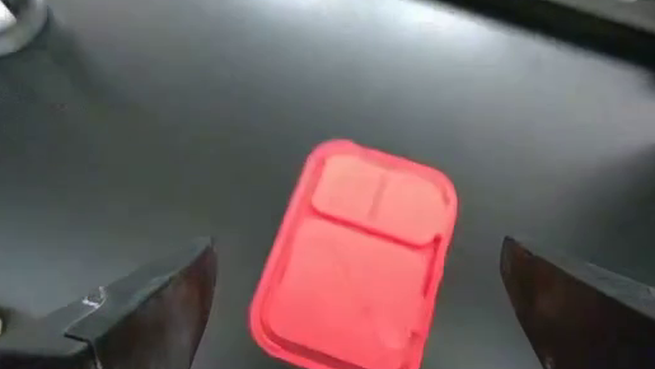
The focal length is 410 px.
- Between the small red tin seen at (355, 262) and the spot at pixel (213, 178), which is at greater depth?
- The spot at pixel (213, 178)
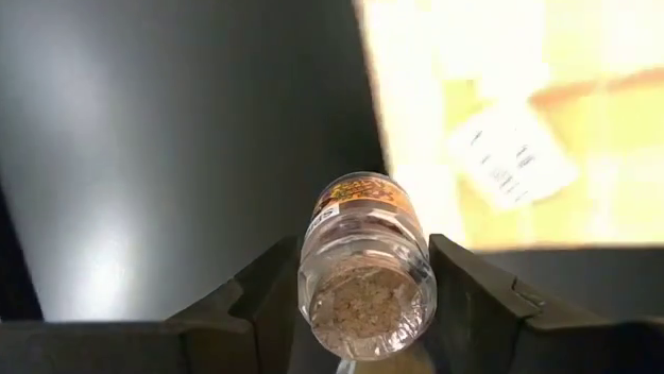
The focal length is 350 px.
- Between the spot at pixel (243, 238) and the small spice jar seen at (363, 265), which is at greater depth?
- The spot at pixel (243, 238)
